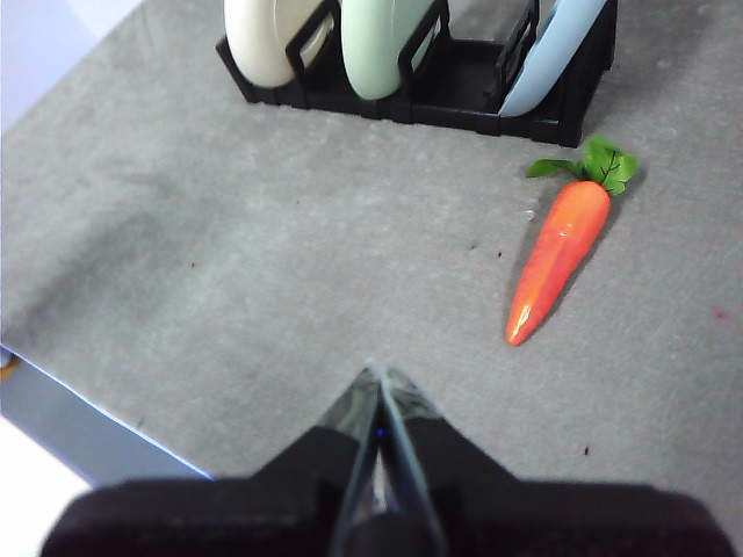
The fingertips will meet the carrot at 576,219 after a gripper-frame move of 0.146 m to the right, 0.029 m down and 0.263 m forward.
